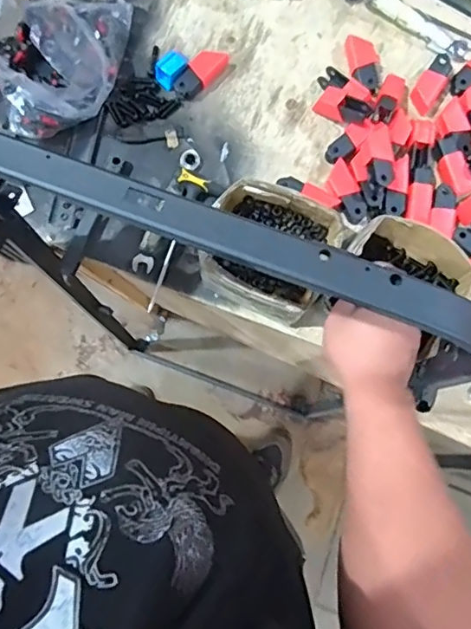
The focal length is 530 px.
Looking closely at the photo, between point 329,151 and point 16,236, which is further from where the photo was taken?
point 329,151

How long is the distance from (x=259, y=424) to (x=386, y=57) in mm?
957

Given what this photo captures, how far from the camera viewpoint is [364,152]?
0.685m

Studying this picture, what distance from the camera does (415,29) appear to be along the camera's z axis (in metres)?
0.732

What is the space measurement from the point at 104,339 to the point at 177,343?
0.652ft

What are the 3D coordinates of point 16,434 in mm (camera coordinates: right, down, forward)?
(-129, 69, 323)

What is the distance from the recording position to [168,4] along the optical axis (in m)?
0.746

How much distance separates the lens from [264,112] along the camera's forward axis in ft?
2.381

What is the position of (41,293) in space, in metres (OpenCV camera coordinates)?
(-0.533, -0.064, 1.458)

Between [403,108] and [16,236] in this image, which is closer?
[16,236]

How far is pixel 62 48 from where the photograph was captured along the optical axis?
69.8cm

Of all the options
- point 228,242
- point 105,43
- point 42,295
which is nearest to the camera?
point 228,242

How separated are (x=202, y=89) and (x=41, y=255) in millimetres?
323

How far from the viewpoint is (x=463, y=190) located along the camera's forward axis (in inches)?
27.13

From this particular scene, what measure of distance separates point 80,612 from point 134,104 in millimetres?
635

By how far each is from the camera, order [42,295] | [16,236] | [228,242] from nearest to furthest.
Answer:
[228,242] < [16,236] < [42,295]

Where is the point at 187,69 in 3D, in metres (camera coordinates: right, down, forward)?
(-0.067, -0.342, 0.703)

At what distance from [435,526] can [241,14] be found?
0.709 metres

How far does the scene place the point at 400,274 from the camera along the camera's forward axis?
360 millimetres

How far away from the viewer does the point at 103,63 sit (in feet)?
2.180

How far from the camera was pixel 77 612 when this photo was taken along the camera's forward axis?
9.53 inches

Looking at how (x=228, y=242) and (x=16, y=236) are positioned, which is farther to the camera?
(x=16, y=236)

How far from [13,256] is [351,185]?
3.635 ft
